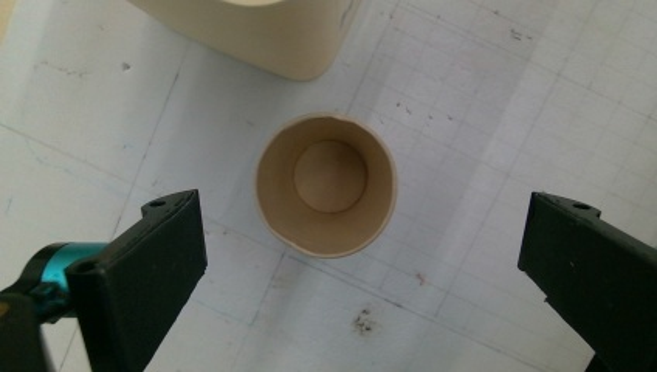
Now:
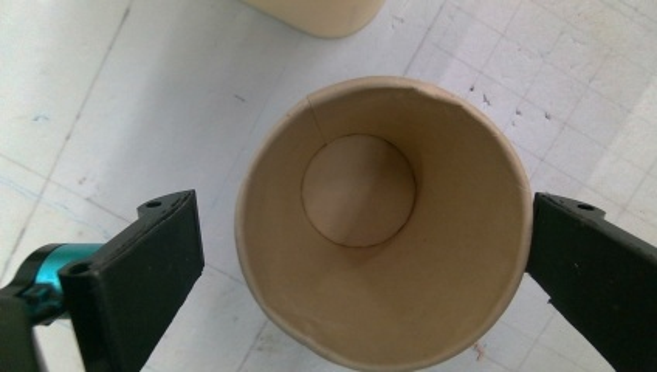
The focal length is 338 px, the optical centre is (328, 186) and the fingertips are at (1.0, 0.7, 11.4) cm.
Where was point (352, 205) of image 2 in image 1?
[327, 186]
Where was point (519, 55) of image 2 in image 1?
[427, 80]
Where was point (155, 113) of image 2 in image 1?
[197, 137]
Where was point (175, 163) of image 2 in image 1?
[211, 168]
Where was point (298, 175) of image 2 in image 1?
[289, 169]
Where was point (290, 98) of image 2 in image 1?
[281, 121]
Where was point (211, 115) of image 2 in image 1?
[232, 136]
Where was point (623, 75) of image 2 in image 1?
[496, 88]
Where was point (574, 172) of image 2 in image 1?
[471, 153]
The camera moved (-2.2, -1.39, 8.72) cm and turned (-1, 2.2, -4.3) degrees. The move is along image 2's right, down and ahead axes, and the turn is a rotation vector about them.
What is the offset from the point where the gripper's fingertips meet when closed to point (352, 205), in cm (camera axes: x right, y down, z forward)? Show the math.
Same point in image 1: (327, 186)
Lens distortion: small
Without the rotation = (327, 186) rotated by (1, -2.2, 4.3) degrees = (314, 180)
Parallax in x = 314 - 352 = -38 px
Pixels from centre = 314 - 328 = -14 px
Depth = (focal length * move right - pixels from centre * move ahead) / parallax = (338 * (-2.2) - (-14) * 8.72) / (-38) = (-743.6 - (-122.08)) / (-38) = -621.52 / (-38) = 16.4 cm
Right of the camera = (x - centre x) * depth / focal length = (352 - 328) * 16.4 / 338 = 1.2 cm
Down from the camera = (y - centre y) * depth / focal length = (205 - 186) * 16.4 / 338 = 0.9 cm
Offset = (right, down, depth) - fingertips = (1.2, 0.9, 16.4) - (1.0, 0.7, 11.4) = (0.2, 0.2, 5.0) cm
Between the fingers? no
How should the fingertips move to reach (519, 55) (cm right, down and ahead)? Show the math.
Same point in image 1: (427, 80)
Lens distortion: small
Without the rotation = (427, 80) rotated by (1, -2.2, 4.3) degrees = (421, 82)
Parallax in x = 421 - 519 = -98 px
Pixels from centre = 421 - 328 = 93 px
Depth = (focal length * move right - pixels from centre * move ahead) / parallax = (338 * (-2.2) - 93 * 8.72) / (-98) = (-743.6 - 810.96) / (-98) = -1554.56 / (-98) = 15.9 cm
Right of the camera = (x - centre x) * depth / focal length = (519 - 328) * 15.9 / 338 = 9.0 cm
Down from the camera = (y - centre y) * depth / focal length = (55 - 186) * 15.9 / 338 = -6.2 cm
Offset = (right, down, depth) - fingertips = (9.0, -6.2, 15.9) - (1.0, 0.7, 11.4) = (8.0, -6.9, 4.5) cm
Between the fingers? no
